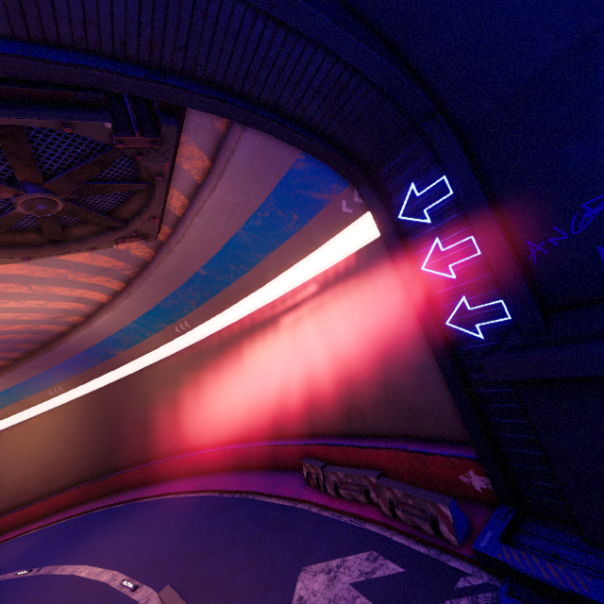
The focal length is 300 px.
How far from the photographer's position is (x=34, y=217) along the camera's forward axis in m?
7.97

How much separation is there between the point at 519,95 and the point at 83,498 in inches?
1293

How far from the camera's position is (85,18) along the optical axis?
445 cm

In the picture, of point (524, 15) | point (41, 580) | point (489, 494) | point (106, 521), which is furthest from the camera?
point (106, 521)

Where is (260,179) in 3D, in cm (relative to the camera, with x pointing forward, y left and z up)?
(884, 123, 358)

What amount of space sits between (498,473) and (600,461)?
224cm

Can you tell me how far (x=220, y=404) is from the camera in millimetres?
17859

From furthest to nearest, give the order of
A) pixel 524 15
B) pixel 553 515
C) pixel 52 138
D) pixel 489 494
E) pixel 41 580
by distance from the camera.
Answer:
pixel 41 580 > pixel 489 494 > pixel 553 515 > pixel 52 138 > pixel 524 15

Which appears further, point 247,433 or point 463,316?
point 247,433

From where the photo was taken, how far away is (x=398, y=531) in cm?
823

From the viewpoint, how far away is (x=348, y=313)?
34.9 ft

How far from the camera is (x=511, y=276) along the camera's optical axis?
574 cm

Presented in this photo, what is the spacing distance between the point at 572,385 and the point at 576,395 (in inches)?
7.6

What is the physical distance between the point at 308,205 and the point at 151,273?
8.45 meters

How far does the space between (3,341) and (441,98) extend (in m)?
24.0

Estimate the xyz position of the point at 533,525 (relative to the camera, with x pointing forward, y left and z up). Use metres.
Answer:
(6.68, -5.12, -4.93)

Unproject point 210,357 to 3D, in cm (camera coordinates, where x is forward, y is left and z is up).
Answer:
(1761, 531, -322)

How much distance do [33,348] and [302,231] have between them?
68.9ft

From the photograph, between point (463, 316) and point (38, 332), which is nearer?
point (463, 316)

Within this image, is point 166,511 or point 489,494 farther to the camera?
point 166,511

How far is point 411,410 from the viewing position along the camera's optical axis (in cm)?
962

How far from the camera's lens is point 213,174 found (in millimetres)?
8867

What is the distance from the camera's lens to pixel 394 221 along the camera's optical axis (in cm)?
764
